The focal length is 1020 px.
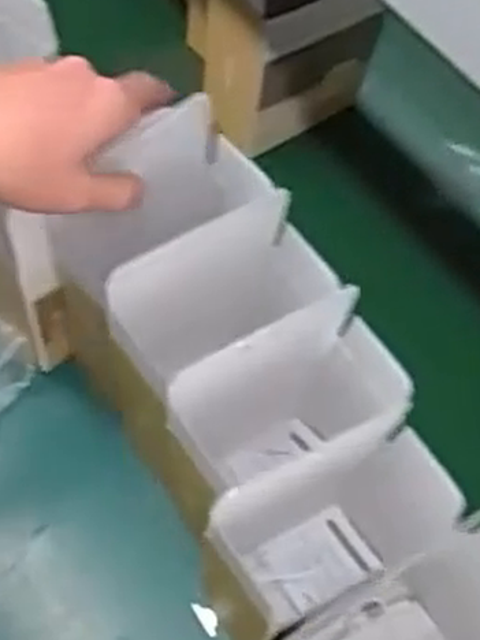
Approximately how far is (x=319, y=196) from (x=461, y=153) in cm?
12.7

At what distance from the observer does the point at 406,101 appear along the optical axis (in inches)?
34.54

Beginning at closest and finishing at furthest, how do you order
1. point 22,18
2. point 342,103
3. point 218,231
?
point 218,231, point 22,18, point 342,103

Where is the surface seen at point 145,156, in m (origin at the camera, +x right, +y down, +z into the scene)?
(-0.057, -0.097, 0.614)

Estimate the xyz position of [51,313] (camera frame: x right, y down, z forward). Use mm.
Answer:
(-131, -4, 703)

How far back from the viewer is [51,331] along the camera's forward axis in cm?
71.7

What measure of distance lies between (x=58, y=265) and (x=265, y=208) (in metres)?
0.154

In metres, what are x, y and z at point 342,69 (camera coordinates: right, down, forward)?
(0.079, -0.197, 0.833)

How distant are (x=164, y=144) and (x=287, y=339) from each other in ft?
0.477

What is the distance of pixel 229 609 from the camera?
2.333ft

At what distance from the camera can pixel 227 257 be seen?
0.592 meters

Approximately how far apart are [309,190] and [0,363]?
0.961 feet

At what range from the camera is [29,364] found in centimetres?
75.0

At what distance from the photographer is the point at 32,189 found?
1.673 ft

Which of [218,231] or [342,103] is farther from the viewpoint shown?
[342,103]

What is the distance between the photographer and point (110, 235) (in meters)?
0.661

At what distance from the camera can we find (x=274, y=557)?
28.27 inches

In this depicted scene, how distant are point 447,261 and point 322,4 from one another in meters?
0.229

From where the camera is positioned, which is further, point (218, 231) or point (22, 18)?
point (22, 18)

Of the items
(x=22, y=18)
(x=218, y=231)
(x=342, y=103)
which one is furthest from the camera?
(x=342, y=103)

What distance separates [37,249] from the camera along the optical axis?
2.091 ft

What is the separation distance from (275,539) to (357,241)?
0.265 metres
